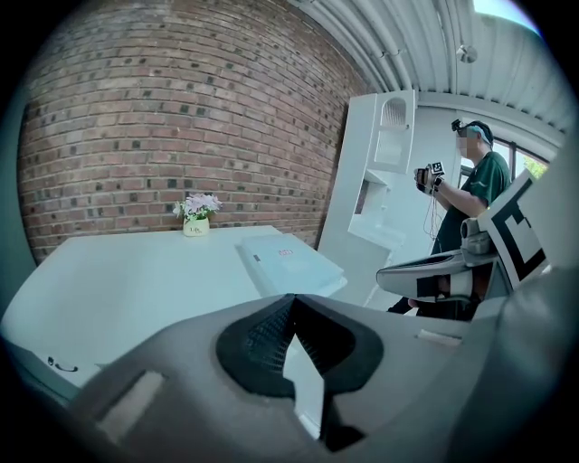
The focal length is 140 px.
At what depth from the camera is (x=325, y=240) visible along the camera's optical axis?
123.0 centimetres

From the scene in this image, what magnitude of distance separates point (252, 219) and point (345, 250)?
767mm

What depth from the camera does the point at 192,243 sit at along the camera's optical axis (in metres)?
0.50

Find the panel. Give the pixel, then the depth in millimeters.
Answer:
(290, 265), 401 millimeters

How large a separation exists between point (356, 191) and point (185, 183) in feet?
3.56

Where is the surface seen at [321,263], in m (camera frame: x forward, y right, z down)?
(0.443, 0.101, 0.116)

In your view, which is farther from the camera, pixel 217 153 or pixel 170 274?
pixel 217 153

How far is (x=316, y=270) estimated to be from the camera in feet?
1.31

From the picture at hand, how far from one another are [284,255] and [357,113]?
124.6 centimetres

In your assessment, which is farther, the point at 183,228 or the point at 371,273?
the point at 371,273

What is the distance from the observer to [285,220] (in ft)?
3.29

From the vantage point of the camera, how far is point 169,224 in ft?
1.78

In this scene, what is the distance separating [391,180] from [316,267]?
1722mm

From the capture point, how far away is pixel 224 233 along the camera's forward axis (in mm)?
652

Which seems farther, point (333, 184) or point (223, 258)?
point (333, 184)

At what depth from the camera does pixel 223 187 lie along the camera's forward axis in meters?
0.66

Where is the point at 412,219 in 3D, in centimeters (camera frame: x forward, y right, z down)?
(140.6, 155.5, -12.3)

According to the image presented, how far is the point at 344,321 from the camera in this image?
0.06m

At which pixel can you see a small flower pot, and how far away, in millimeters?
(195, 217), 503 millimeters
